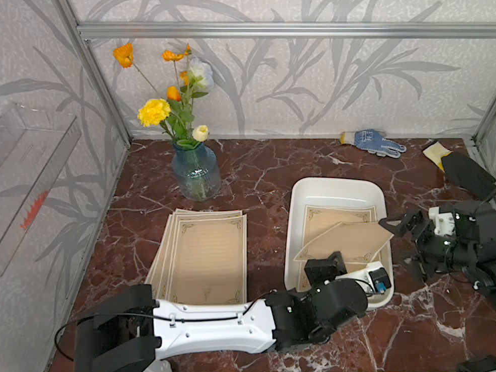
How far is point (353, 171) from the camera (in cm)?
115.0
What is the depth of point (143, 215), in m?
1.044
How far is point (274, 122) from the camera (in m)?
1.235
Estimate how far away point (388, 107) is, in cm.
119.4
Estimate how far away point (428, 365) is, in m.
0.800
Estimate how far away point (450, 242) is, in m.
0.663
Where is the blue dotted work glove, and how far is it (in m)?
(367, 140), 1.203 m
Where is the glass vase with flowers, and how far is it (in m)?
(197, 173), 0.997 m
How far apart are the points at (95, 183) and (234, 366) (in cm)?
66.4
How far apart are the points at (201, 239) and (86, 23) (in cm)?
63.4
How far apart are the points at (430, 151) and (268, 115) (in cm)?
53.8
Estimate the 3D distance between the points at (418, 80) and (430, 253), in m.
0.623
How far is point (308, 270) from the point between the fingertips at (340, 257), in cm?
11.3
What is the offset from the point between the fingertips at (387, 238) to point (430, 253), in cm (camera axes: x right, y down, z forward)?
5.2, 0.9, -10.3
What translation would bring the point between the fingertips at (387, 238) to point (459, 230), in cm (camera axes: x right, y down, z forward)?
7.9, -4.2, -15.6
